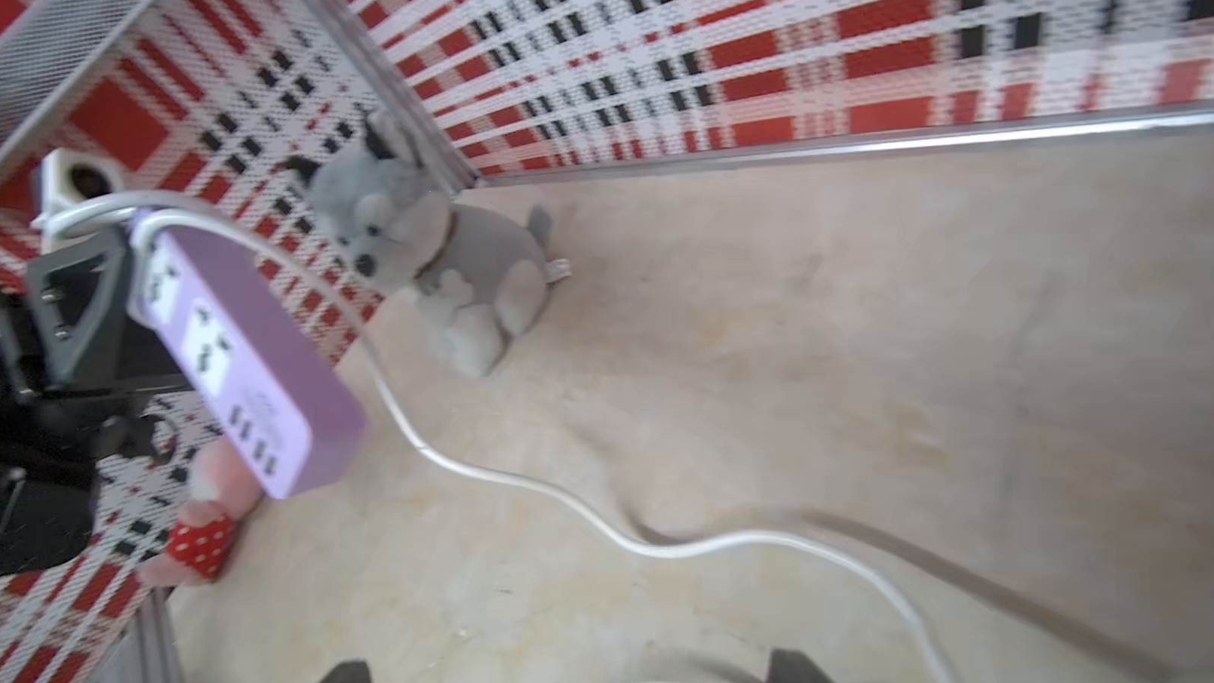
(1) Going sideways from the left border of the picture to the grey husky plush near [430, 243], would the path cross the pink plush near [223, 485]'s horizontal position?
Solution: yes
(2) If the two objects were actually the same size, which would look bigger in the image, the pink plush near [223, 485] or the power strip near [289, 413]?
Solution: the power strip
(3) A list of the two items meant to run from left to right was accidentally written right to left. Which item heads that mistaken list, the grey husky plush near [430, 243] or the pink plush near [223, 485]?
Solution: the grey husky plush
(4) Turning the photo upside down by spinning it 180 degrees, on which side would the power strip appear, left or right?
Solution: right
